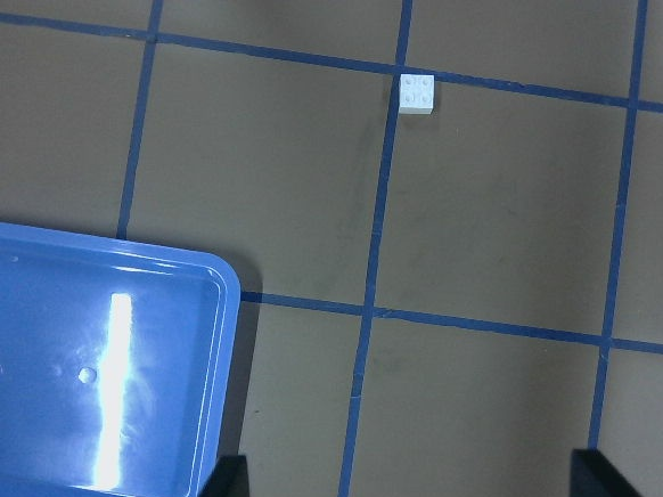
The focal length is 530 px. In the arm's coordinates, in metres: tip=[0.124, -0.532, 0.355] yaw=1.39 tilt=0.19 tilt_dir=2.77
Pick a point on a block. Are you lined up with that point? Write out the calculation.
Block: pixel (416, 86)
Going straight down, the gripper lands at: (368, 362)
Gap right in the image ≈ 0.051 m
Gap up in the image ≈ 0.261 m
Image right, in the arm's axes = (cos(yaw), sin(yaw)) = (cos(1.39), sin(1.39)) = (0.180, 0.984)
Image up, in the arm's axes = (-sin(yaw), cos(yaw)) = (-0.984, 0.180)
Move = gap right × image right + gap up × image up = 0.051 × (0.180, 0.984) + 0.261 × (-0.984, 0.180) = (-0.248, 0.097) m
Target = tip + move = (0.124, -0.532) + (-0.248, 0.097) = (-0.124, -0.435) m
Length of the move = √((-0.248)² + 0.097²) = 0.266 m
Lined up (within 0.02 m)? 0.266 ≥ 0.02, so no
